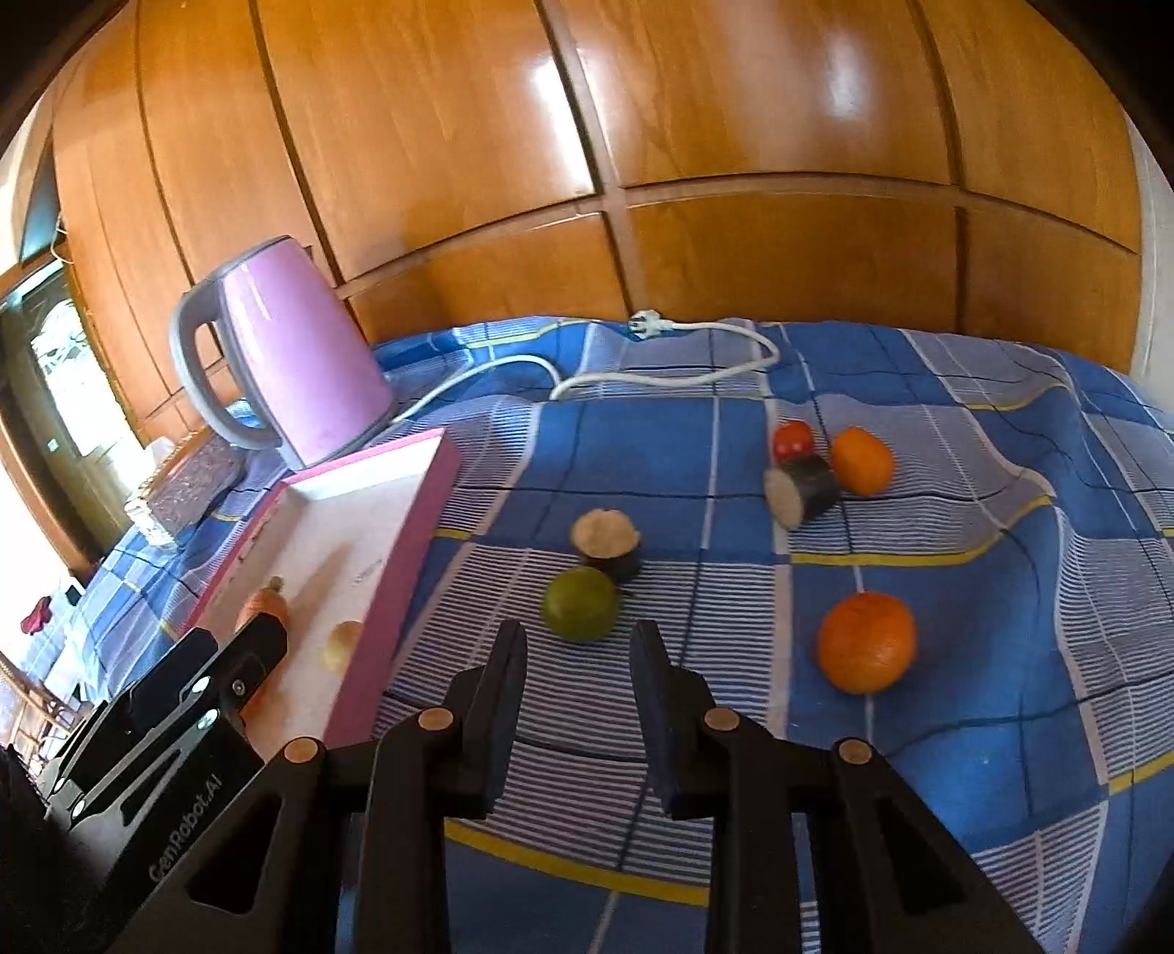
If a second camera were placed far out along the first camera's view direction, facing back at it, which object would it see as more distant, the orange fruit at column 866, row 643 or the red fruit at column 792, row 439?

the orange fruit

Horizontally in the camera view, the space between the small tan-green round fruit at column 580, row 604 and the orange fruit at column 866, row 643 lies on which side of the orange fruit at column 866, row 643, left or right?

left

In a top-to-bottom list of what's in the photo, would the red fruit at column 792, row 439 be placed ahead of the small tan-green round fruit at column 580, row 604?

yes

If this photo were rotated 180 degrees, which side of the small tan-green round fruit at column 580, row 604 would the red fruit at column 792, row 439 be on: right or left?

left

